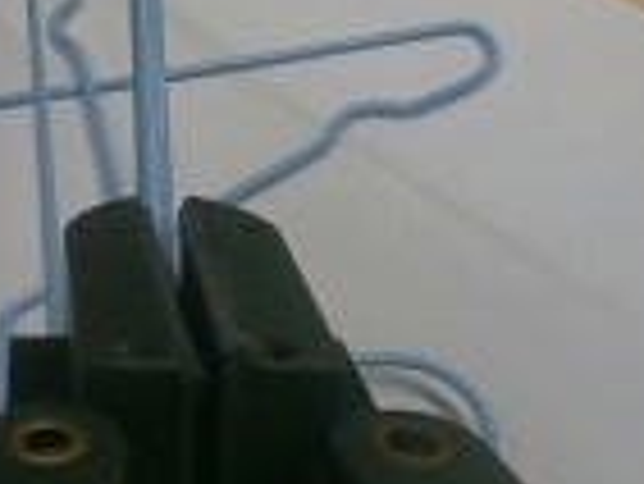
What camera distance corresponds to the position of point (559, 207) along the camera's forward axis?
351 millimetres

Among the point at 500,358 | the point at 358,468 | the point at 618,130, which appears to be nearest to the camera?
the point at 358,468

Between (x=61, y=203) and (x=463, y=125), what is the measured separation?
0.143 metres

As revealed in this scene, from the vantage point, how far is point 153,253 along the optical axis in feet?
0.318

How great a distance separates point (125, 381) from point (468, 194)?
28.1cm

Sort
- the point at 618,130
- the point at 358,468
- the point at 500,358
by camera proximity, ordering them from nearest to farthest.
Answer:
the point at 358,468, the point at 500,358, the point at 618,130

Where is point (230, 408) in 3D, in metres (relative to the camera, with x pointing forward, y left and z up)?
(0.078, 0.007, -0.013)

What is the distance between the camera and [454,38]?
0.398m

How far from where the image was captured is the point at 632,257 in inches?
13.43

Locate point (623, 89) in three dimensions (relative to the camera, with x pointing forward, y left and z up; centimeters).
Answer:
(39.0, -10.3, 5.5)

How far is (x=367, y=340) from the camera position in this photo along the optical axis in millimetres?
308

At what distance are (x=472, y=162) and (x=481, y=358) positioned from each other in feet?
0.257

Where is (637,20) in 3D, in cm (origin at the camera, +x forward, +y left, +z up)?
(41.4, -11.4, 8.4)

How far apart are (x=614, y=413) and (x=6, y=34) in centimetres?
24.6

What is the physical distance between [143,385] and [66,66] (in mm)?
308

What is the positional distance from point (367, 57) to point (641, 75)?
3.79 inches

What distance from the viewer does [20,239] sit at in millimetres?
311

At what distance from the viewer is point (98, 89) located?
356 mm

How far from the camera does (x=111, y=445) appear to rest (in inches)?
2.75

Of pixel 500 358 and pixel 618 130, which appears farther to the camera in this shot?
pixel 618 130

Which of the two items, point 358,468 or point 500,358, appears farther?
point 500,358

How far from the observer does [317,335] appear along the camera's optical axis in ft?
0.276
